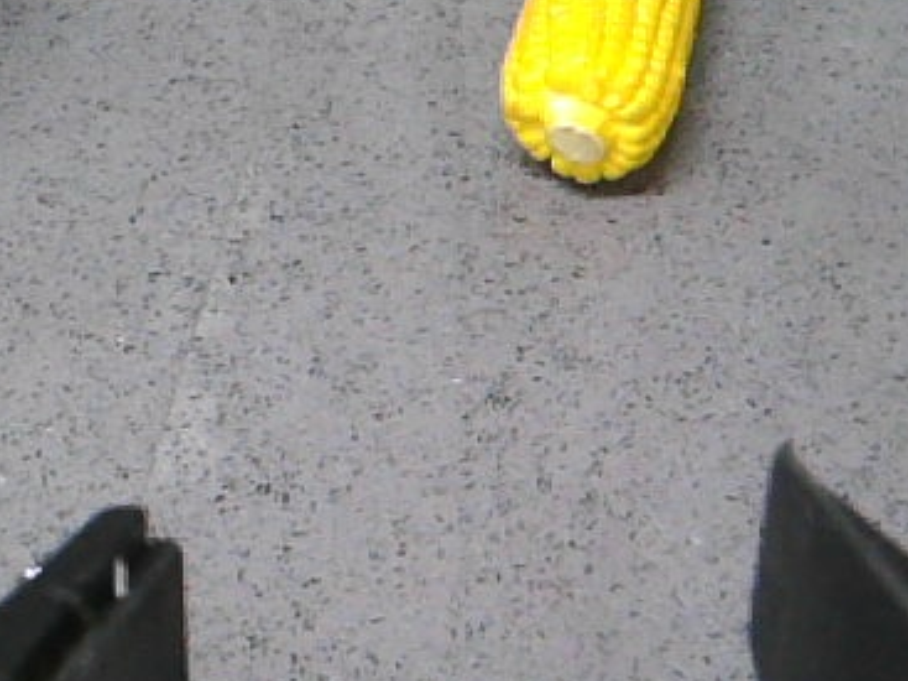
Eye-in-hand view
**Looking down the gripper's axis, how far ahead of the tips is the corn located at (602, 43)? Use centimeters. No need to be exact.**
Approximately 24 cm

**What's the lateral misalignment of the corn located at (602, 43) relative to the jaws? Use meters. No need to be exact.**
Right by 0.04 m

